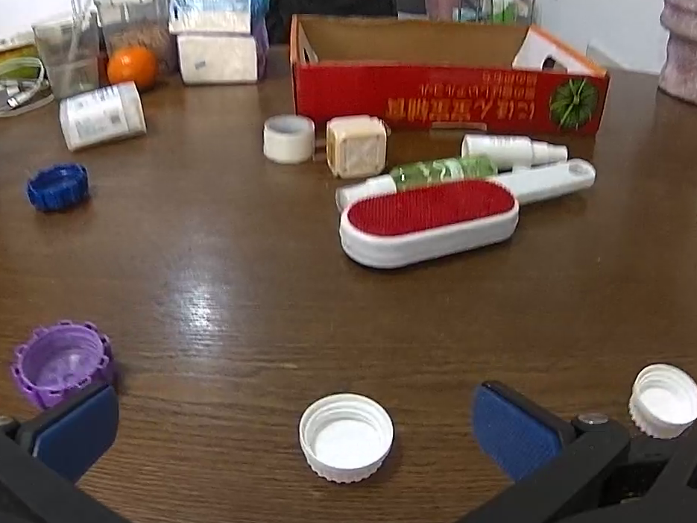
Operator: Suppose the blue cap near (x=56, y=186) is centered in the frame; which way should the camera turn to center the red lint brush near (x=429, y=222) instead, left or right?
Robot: Right
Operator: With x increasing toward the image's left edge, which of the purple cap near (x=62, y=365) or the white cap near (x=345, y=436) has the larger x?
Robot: The purple cap
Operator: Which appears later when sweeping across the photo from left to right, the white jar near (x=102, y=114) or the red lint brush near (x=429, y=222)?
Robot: The red lint brush
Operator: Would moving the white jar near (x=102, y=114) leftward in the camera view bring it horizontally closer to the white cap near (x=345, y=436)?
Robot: No
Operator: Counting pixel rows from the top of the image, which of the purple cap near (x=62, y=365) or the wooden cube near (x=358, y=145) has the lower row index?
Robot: The wooden cube
